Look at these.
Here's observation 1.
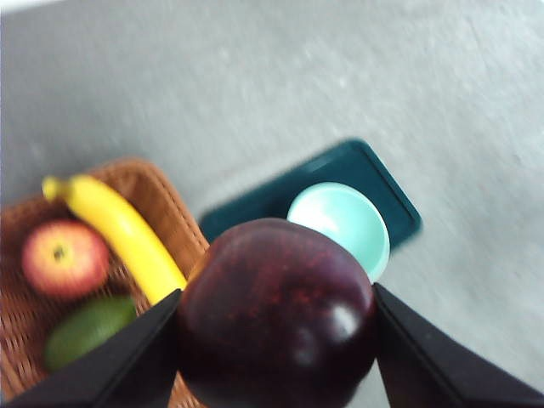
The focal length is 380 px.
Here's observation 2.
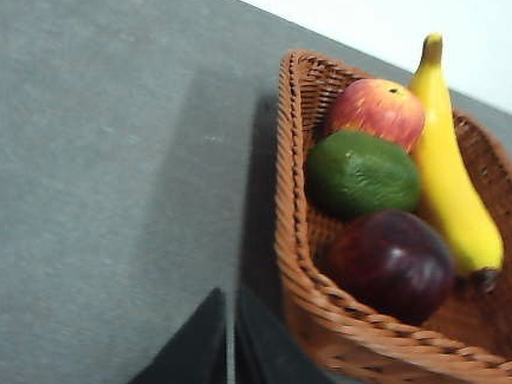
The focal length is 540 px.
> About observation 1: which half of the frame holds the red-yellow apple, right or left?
Left.
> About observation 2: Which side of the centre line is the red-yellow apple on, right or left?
Right.
